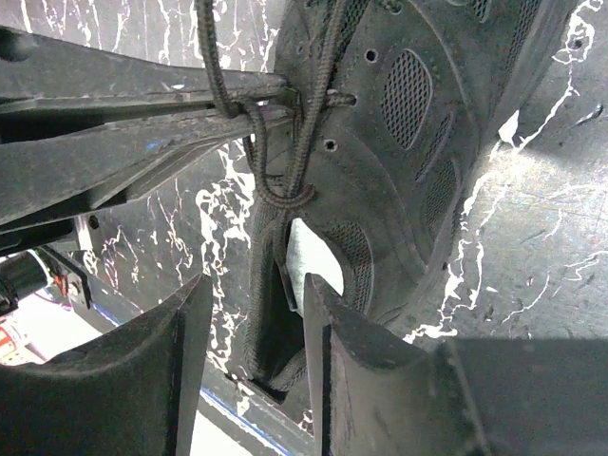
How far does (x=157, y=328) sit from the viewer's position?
0.296 ft

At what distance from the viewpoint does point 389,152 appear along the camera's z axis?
14.1 cm

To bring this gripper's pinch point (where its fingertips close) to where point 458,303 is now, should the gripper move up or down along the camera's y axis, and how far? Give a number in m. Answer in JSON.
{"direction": "down", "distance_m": 0.026}

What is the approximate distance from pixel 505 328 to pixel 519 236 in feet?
0.195

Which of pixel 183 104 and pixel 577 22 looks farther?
pixel 577 22

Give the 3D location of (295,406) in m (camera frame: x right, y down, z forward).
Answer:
(-0.008, 0.171, 0.393)

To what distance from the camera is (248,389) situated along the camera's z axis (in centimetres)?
43.1

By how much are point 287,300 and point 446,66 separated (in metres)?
0.114

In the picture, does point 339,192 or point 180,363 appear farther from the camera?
point 339,192

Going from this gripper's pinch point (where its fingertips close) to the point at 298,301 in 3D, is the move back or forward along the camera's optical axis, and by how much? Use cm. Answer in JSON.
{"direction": "forward", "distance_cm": 4.2}

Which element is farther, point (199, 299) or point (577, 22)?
point (577, 22)

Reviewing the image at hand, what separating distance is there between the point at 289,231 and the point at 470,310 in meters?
0.139

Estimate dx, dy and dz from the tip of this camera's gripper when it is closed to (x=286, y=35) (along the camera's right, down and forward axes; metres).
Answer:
(0.011, -0.091, 0.006)

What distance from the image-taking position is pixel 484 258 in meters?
0.229

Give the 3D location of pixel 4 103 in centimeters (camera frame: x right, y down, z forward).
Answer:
(-7.4, -3.1, 9.6)

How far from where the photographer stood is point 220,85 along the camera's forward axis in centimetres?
11.4

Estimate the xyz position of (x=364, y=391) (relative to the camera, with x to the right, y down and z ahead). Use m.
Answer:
(0.009, 0.026, 0.065)

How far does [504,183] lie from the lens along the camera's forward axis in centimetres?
20.7

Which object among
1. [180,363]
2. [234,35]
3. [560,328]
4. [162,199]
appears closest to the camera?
[180,363]

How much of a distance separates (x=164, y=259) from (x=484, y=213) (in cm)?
30.2

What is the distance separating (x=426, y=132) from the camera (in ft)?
0.474

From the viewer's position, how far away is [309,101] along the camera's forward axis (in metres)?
0.140

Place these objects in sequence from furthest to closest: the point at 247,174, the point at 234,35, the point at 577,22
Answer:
the point at 247,174, the point at 234,35, the point at 577,22

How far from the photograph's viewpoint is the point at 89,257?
1.655 ft

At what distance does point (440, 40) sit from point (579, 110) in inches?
3.38

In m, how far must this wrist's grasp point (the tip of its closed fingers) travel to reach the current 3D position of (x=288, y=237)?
0.029

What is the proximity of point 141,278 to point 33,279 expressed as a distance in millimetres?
228
